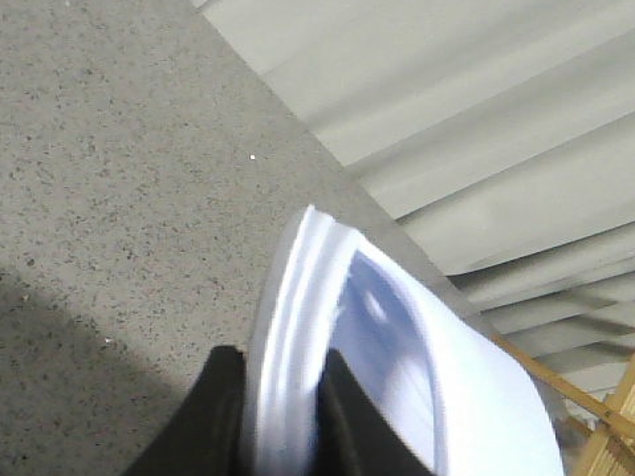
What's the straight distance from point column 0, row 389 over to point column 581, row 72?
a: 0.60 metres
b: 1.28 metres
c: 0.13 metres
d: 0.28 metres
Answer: a
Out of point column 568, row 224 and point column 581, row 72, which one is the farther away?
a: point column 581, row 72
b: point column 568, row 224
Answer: b
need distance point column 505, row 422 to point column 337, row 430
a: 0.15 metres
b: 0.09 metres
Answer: b
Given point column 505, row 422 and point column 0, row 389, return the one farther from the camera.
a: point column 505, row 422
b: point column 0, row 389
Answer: b
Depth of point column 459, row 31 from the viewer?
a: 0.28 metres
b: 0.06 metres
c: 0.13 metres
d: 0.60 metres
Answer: d
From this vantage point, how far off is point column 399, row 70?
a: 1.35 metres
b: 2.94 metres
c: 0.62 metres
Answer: c
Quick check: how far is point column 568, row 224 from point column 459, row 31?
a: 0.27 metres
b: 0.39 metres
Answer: b
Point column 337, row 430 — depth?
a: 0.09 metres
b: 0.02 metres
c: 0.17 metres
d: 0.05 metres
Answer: a
